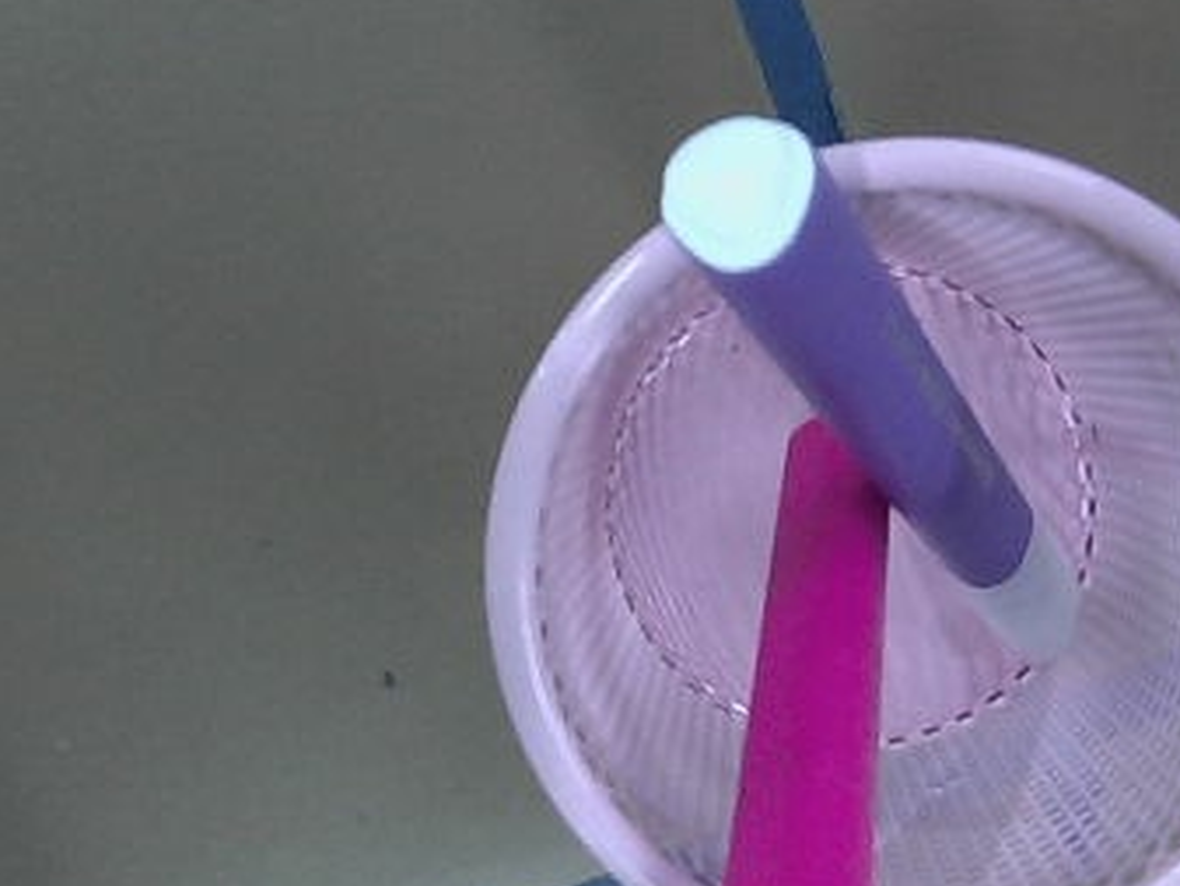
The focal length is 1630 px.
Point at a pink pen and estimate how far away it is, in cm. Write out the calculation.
Location: (800, 849)
Edge pixels: (742, 750), (875, 759)
Apparent size = √((875 − 742)² + (759 − 750)²) = 133 px
Real size ≈ 1.4 cm
Distance = focal length × real size / apparent size = 1630 × 1.4 / 133 = 17.2 cm
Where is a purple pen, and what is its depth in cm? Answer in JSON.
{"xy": [754, 208], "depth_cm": 14.2}
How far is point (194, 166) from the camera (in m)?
0.27
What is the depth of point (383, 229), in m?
0.27
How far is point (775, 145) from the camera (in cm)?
14.1
